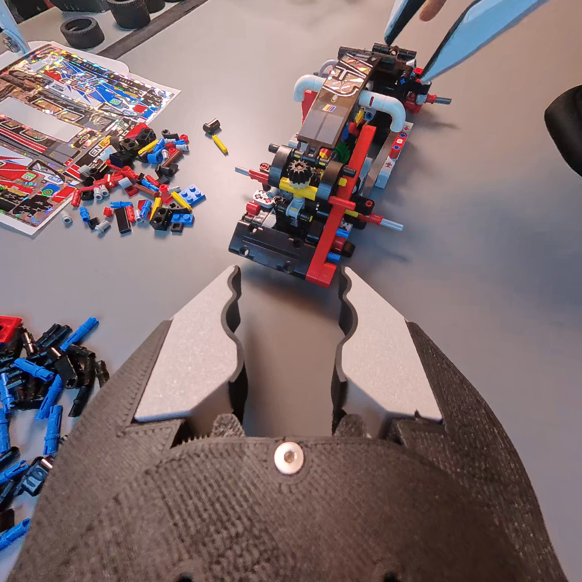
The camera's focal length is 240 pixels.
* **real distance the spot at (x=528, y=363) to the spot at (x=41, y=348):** 30.0 cm
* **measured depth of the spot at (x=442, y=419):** 6.1 cm
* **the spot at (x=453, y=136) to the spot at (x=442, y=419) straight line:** 27.0 cm
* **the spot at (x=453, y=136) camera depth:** 22.9 cm
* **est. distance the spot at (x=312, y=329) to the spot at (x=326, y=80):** 15.3 cm
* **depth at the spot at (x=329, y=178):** 13.5 cm
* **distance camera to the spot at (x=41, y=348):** 15.2 cm
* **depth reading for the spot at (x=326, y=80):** 14.8 cm
